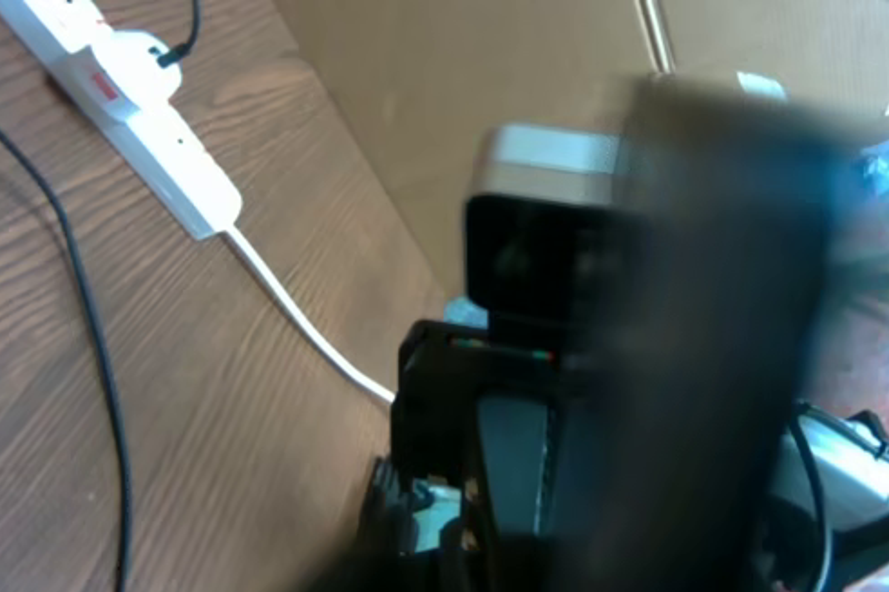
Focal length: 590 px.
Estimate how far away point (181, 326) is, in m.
0.444
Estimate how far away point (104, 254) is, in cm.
40.0
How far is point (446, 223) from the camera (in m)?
0.927
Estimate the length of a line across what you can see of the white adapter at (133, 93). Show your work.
Actual span ≈ 6.5 cm
Edge pixels: (96, 126), (164, 67)
Span in the image = √((164 - 96)² + (126 - 67)²) = 90 px
